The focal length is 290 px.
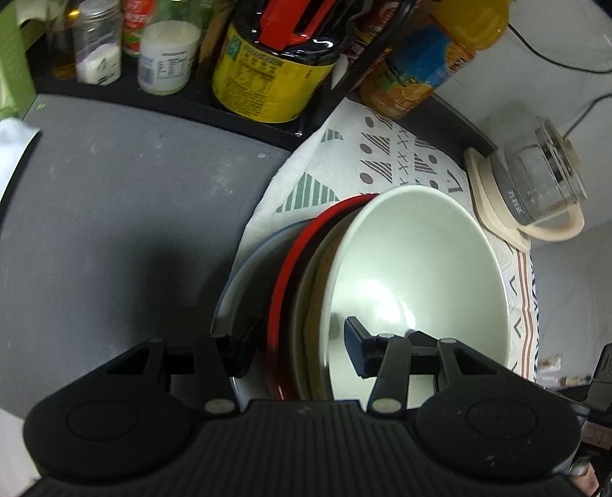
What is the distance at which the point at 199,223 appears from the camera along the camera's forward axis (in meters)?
0.219

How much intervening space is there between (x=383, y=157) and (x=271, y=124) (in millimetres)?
155

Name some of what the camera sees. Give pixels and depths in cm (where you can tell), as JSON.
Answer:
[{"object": "glass kettle", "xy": [543, 180]}, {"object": "dark shelf", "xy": [184, 103], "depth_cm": 21.8}, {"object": "grey-blue plate", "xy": [245, 264]}, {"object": "pale green bowl", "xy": [413, 268], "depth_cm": 18.4}]

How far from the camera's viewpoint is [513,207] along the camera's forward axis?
367mm

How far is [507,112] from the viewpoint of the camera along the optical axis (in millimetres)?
378

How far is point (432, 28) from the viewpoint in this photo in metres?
0.224

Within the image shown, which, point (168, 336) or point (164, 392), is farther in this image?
point (168, 336)

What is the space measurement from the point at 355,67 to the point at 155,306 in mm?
228

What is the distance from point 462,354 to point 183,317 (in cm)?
18.2

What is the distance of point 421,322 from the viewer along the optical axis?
0.193 m

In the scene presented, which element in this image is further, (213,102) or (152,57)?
(213,102)

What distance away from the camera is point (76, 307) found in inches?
6.25

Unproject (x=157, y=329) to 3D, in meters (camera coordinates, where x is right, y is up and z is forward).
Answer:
(-0.106, -0.054, 0.184)

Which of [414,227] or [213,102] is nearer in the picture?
[414,227]

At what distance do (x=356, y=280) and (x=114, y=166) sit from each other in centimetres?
21.5

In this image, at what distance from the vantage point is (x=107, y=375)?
63mm

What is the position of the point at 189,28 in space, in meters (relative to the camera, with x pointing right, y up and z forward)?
(-0.098, 0.194, 0.172)

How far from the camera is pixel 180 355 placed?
0.295 ft
